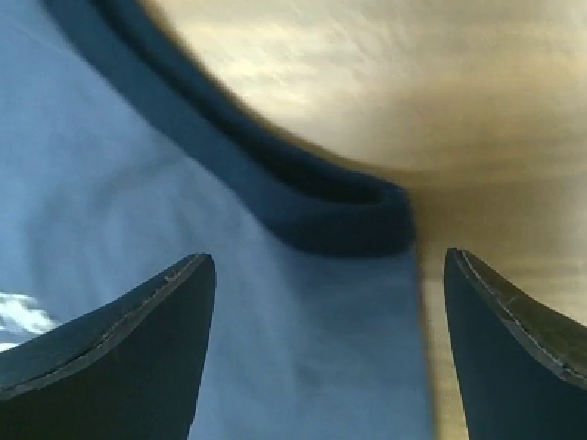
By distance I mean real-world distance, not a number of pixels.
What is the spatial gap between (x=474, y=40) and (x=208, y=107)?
0.080 m

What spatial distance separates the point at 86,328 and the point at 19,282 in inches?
5.50

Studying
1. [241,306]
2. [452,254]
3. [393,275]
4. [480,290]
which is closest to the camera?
[480,290]

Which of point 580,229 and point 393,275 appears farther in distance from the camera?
point 393,275

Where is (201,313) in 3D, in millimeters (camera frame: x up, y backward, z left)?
(-22, -139, 21)

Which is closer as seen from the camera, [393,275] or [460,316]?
[460,316]

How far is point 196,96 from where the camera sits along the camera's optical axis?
0.178 m

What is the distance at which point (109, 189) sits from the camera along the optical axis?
0.199 m

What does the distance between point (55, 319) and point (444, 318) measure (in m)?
0.139

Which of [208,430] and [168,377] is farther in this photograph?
[208,430]

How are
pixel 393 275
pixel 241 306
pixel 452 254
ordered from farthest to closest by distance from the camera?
1. pixel 241 306
2. pixel 393 275
3. pixel 452 254

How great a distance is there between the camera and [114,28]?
0.176 metres

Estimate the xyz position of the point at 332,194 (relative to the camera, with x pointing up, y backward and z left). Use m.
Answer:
(0.008, -0.173, -0.012)

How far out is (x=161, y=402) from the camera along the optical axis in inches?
4.37

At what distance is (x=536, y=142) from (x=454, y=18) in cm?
3.9

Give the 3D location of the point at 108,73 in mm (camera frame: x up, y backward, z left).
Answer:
(45, -182, 56)

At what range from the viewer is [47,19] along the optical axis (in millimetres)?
188

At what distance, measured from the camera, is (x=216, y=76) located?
17.5 cm

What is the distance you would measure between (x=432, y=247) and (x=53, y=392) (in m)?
0.118

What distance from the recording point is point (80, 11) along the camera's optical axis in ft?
0.579

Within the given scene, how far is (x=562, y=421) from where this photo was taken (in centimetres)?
6.6

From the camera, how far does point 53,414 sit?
73 millimetres

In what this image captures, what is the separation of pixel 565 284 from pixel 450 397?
5.2 centimetres
